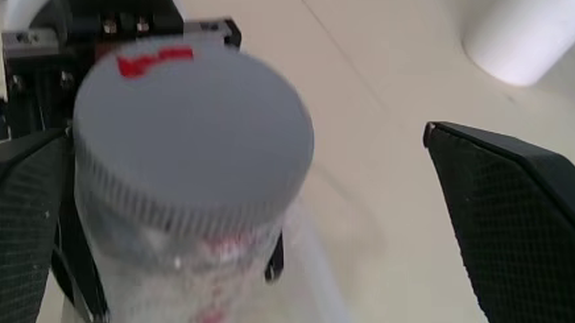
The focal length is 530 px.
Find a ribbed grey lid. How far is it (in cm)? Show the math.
Location: (195, 136)
Edges: (76, 99), (305, 175)
Span in the image = √((305 − 76)² + (175 − 99)²) = 241 px
Real span ≈ 4.5 cm
Distance = focal length × real span ÷ span in the image = 530 × 4.5 ÷ 241 = 9.9 cm
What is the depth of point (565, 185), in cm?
7.0
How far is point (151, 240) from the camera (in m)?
0.094
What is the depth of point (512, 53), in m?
0.467
